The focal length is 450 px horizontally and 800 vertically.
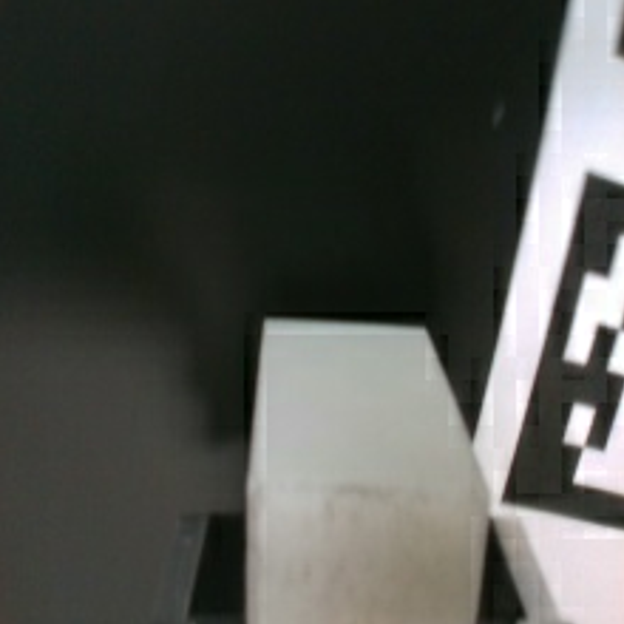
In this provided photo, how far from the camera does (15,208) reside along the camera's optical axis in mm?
85

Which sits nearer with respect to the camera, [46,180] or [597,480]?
[46,180]

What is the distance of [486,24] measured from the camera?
3.43 inches

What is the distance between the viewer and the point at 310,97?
0.285ft

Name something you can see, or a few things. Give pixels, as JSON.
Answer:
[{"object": "leg", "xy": [364, 449]}]

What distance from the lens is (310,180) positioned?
0.09 m

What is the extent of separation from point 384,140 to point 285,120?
2.0 cm

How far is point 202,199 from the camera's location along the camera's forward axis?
0.293 feet

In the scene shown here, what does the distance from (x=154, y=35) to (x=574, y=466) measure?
11.5cm

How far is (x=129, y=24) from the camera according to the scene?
0.08 metres

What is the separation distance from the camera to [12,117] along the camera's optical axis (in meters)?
0.08

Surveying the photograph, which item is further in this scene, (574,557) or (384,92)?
(574,557)

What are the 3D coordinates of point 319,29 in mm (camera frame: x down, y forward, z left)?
(-30, 84, -1)

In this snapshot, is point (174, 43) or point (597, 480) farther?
point (597, 480)

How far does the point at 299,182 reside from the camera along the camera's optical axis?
9.1cm

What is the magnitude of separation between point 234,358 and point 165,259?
0.02 m

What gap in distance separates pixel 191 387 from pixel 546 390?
3.34 inches

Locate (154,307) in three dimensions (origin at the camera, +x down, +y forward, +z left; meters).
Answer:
(-0.001, 0.094, 0.033)
